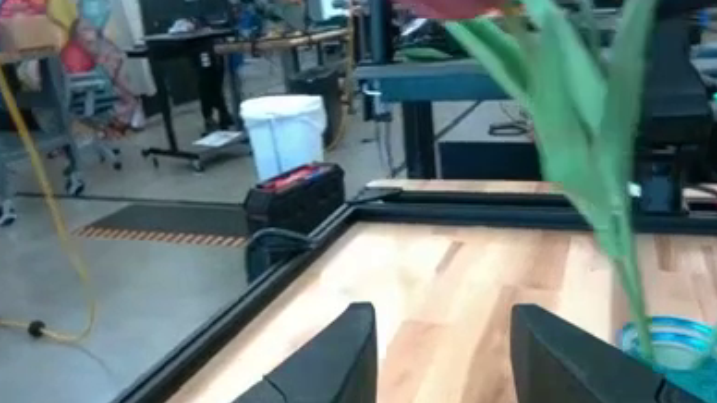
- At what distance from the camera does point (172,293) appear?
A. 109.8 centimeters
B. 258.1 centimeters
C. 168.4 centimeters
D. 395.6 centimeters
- B
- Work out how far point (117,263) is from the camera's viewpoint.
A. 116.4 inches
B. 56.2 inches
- A
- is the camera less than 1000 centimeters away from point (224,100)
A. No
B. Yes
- B
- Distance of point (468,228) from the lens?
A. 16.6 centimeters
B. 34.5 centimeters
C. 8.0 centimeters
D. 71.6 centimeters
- D
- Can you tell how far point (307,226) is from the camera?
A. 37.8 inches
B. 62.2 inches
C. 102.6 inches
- C
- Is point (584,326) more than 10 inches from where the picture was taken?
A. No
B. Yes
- B
